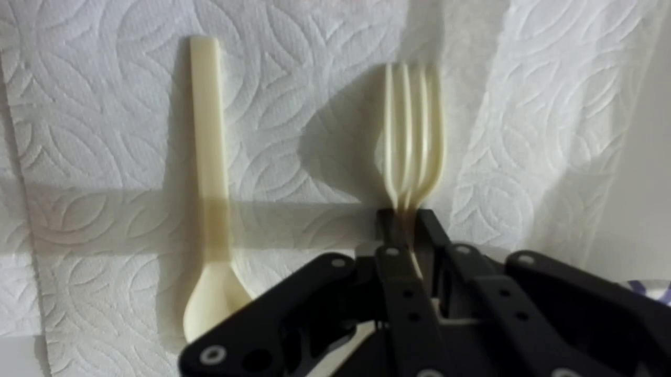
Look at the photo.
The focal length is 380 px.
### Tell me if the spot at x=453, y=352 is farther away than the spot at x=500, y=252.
No.

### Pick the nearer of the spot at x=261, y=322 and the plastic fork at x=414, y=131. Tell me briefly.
The spot at x=261, y=322, I think.

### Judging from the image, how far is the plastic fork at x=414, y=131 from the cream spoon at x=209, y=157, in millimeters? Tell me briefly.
82 mm

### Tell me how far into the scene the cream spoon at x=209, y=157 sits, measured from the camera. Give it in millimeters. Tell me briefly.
I'd say 152 mm.

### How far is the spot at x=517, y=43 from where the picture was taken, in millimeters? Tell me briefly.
The depth is 149 mm.

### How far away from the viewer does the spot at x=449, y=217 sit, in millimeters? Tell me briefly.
Around 173 mm.

